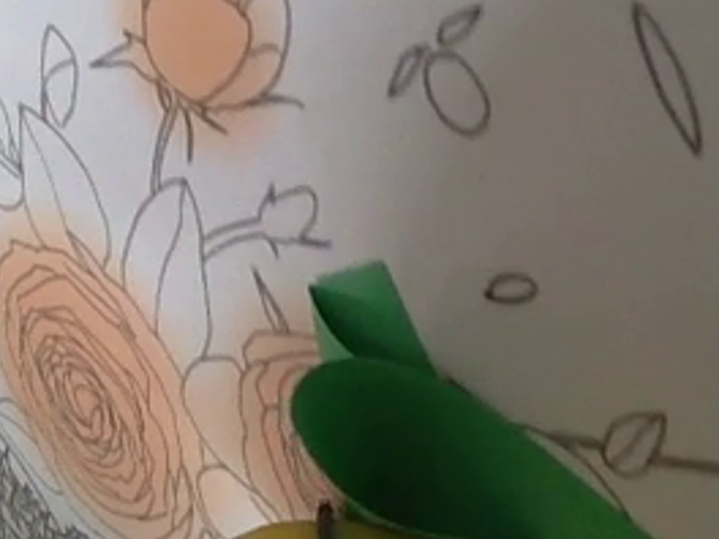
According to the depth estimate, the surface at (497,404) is 3.0 in from the camera.
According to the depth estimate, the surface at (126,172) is 3.8 in from the camera.
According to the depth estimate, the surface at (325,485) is 3.7 in from the camera.
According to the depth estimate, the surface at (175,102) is 3.4 in from the camera.
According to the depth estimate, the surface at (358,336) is 3.3 in from the camera.
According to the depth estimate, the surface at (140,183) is 3.8 in from the camera.
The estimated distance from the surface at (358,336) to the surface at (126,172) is 1.1 in.
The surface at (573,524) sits 3.0 in from the camera.
